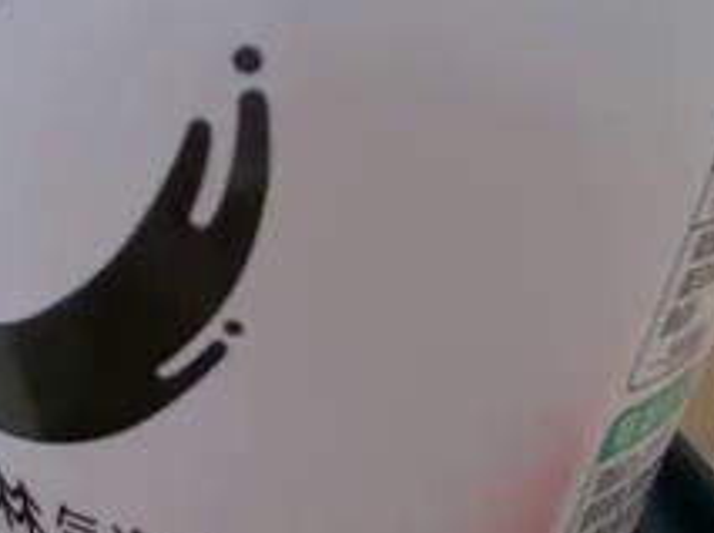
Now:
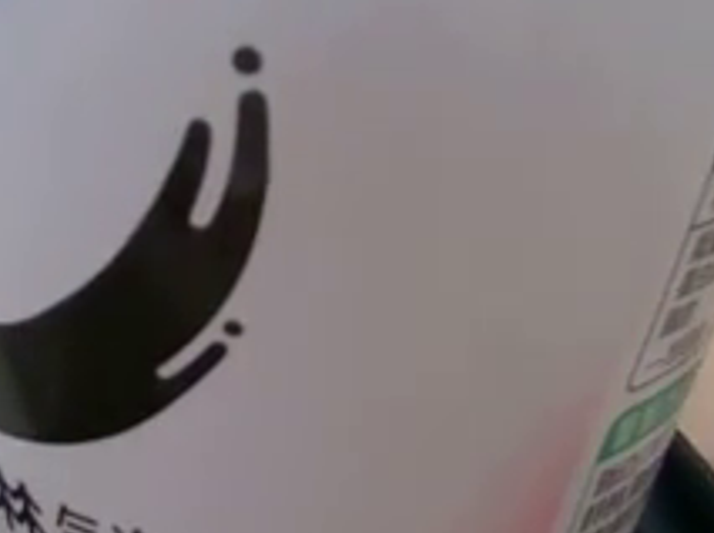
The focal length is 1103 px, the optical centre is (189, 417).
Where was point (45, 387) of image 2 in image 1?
on the gripper
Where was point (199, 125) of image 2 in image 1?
on the gripper
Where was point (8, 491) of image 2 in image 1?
on the gripper
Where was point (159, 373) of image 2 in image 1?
on the gripper
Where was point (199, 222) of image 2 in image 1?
on the gripper
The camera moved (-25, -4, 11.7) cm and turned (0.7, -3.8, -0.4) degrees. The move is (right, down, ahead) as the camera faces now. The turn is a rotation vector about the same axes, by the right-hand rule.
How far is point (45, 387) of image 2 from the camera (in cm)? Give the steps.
Same point in image 1: it moves with the camera, so can't triangulate
Estimated depth ≈ 6.7 cm
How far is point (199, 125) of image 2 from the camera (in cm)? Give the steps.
Same point in image 1: it moves with the camera, so can't triangulate
Estimated depth ≈ 5.4 cm
